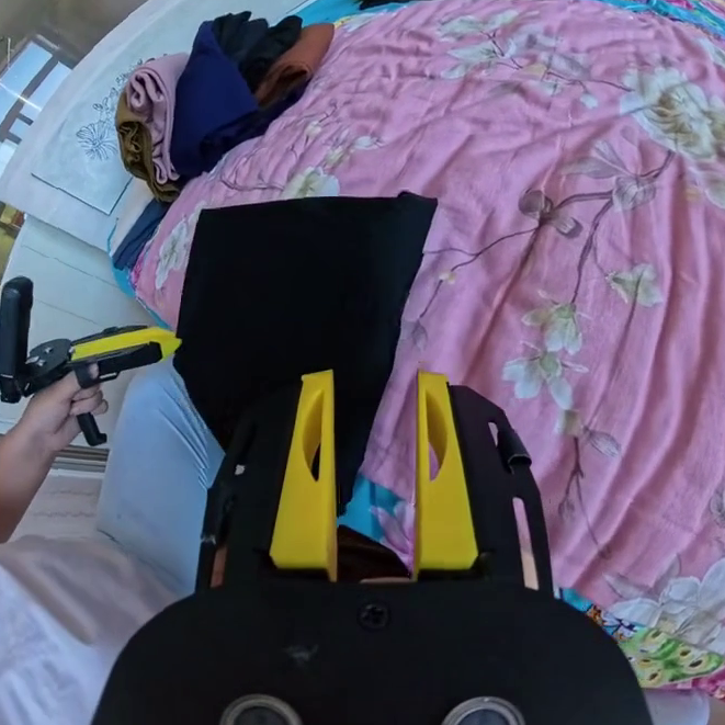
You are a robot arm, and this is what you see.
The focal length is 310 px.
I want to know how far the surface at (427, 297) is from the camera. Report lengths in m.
About 0.196 m
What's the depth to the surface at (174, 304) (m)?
About 0.388 m
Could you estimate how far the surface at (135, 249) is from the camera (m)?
About 0.542 m
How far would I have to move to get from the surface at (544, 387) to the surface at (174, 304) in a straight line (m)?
About 0.446 m
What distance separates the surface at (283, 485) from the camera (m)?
About 0.073 m
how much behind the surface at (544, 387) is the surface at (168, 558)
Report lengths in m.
About 0.081 m
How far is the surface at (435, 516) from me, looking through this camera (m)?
About 0.065 m
